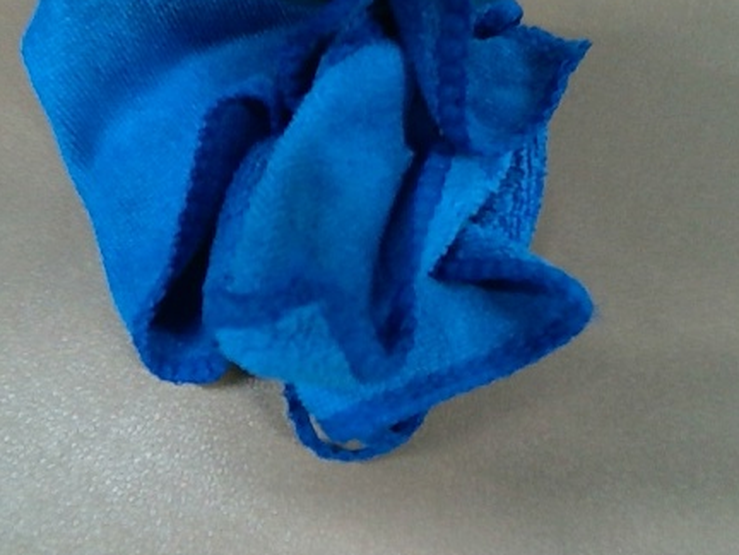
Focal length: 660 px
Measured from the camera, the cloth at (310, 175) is 111 millimetres away.
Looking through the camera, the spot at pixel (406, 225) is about 118 millimetres away.
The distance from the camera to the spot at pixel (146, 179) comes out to 132 millimetres.
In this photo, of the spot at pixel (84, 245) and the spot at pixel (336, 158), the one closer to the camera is the spot at pixel (336, 158).
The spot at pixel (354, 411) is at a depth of 117 millimetres.
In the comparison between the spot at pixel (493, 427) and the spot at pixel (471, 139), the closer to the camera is the spot at pixel (471, 139).
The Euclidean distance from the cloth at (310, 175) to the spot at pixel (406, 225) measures 19 millimetres.
